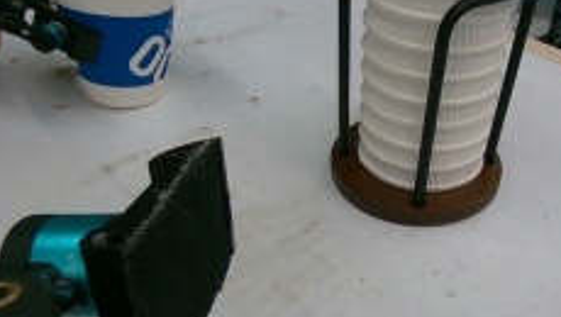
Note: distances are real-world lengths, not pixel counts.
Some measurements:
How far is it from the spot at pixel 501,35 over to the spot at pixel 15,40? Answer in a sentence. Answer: The distance from the spot at pixel 501,35 to the spot at pixel 15,40 is 16.7 inches.
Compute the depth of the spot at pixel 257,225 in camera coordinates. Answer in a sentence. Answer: The camera is separated from the spot at pixel 257,225 by 11.8 inches.
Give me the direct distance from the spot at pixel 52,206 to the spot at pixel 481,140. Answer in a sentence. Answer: The distance from the spot at pixel 52,206 to the spot at pixel 481,140 is 9.7 inches.
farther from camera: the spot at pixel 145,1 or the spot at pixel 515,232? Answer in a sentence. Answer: For the spot at pixel 145,1 versus the spot at pixel 515,232, the deeper object is the spot at pixel 145,1.
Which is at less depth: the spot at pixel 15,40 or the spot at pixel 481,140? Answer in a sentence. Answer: Comparing the spot at pixel 15,40 and the spot at pixel 481,140, the smaller distance from the camera belongs to the spot at pixel 481,140.
